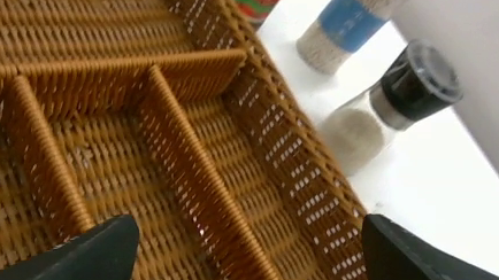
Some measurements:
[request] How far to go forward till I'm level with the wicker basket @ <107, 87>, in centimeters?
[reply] About 14.6 cm.
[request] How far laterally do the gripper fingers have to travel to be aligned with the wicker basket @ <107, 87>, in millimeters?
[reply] 96 mm to the left.
